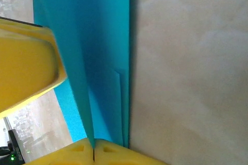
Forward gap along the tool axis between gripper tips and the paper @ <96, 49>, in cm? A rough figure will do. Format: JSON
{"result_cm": 1}
